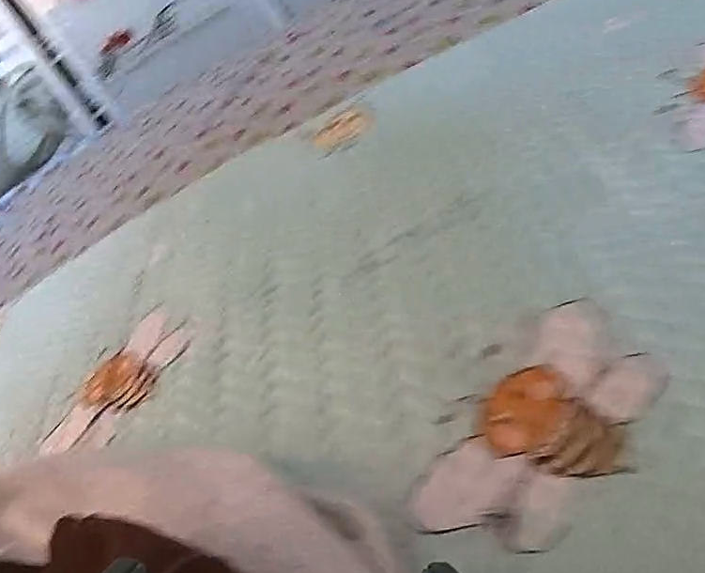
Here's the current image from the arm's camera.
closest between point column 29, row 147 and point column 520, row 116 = point column 520, row 116
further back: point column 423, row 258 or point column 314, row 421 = point column 423, row 258
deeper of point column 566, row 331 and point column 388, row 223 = point column 388, row 223
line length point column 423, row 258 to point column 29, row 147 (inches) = 95.4
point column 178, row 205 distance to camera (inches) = 33.3
